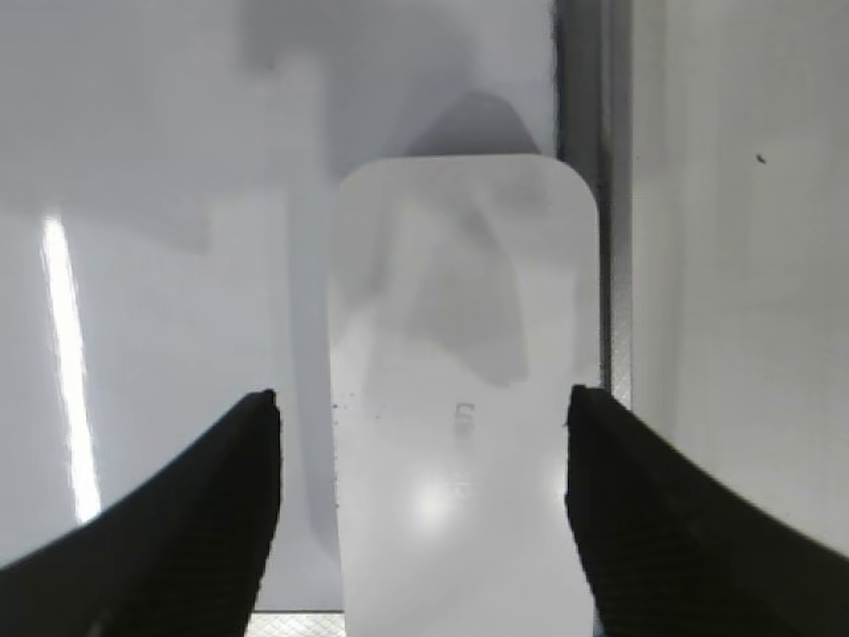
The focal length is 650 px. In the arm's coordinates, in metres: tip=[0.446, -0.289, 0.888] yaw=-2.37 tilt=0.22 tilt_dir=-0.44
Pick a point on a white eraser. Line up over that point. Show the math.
White eraser: pixel (463, 385)
Where the gripper would land: (428, 383)
Offset right in the picture ≈ 0.008 m
Offset up in the picture ≈ -0.001 m
Picture right, in the arm's axes = (cos(yaw), sin(yaw)) = (cos(-2.37), sin(-2.37)) = (-0.717, -0.697)
Picture up, in the arm's axes = (-sin(yaw), cos(yaw)) = (0.697, -0.717)
Move = offset right · picture right + offset up · picture up = 0.008 · (-0.717, -0.697) + (-0.001) · (0.697, -0.717) = (-0.006, -0.005) m
Goal = tip + move = (0.446, -0.289) + (-0.006, -0.005) = (0.440, -0.294) m
Length of the move = √((-0.006)² + (-0.005)²) = 0.008 m
Lined up before the move (within 0.02 m)? 0.008 < 0.02, so yes
